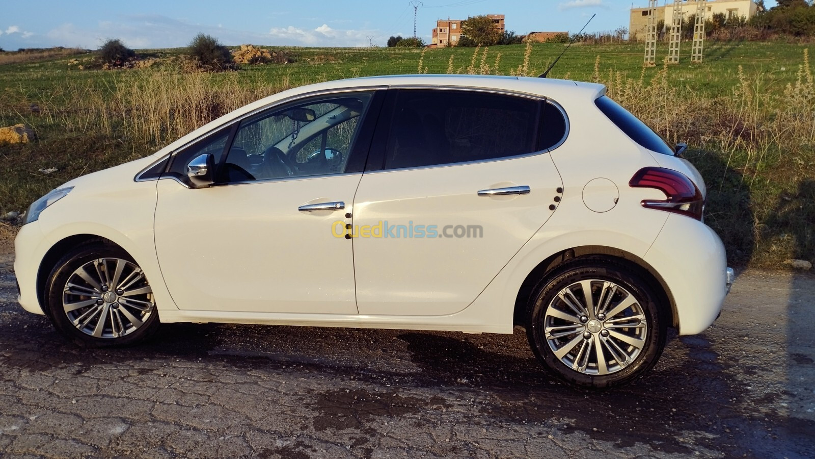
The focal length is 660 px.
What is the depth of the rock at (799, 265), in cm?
660.5
